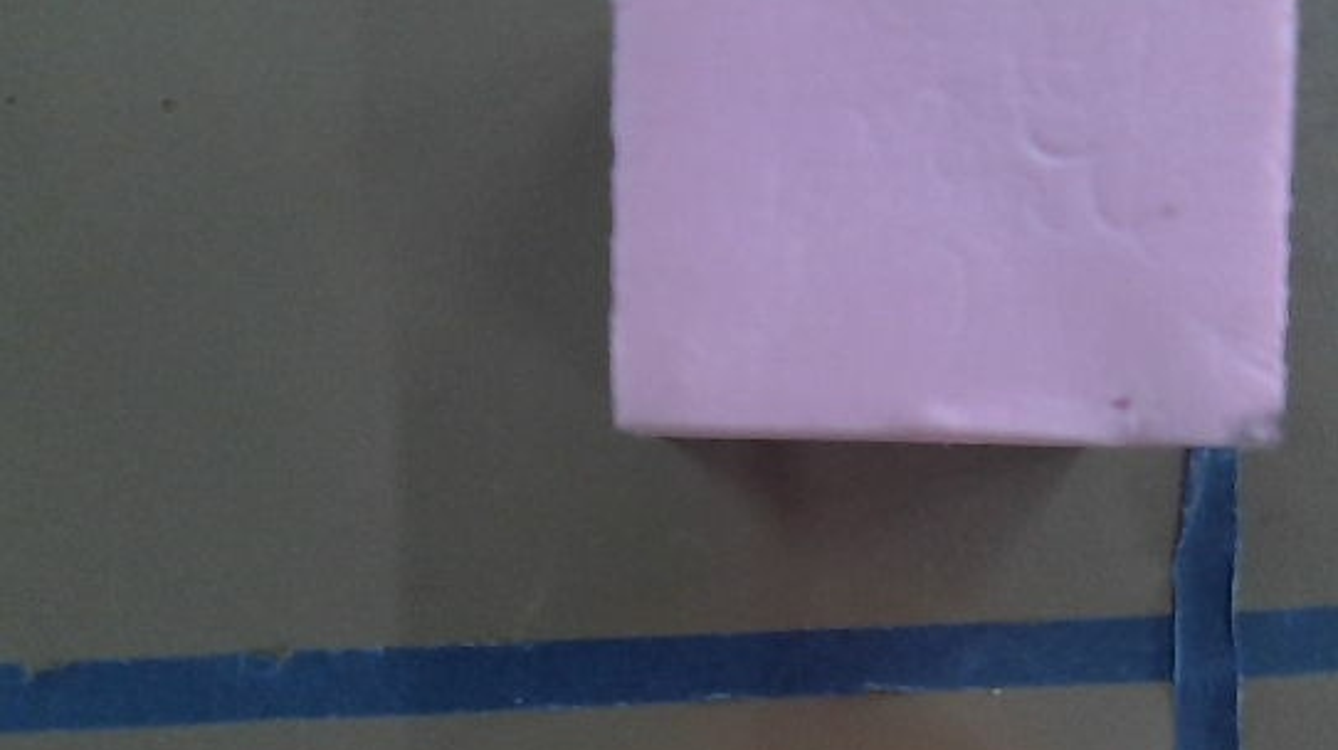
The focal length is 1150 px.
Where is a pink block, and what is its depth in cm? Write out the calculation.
Position in the image: (951, 168)
Endpoints: (615, 180), (1287, 180)
Span in pixels = 1287 - 615 = 672 px
True span ≈ 6.1 cm
Distance = focal length × true span / span in pixels = 1150 × 6.1 / 672 = 10.4 cm
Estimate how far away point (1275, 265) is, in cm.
10.6
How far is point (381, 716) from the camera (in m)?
0.161
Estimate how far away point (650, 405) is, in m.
0.104
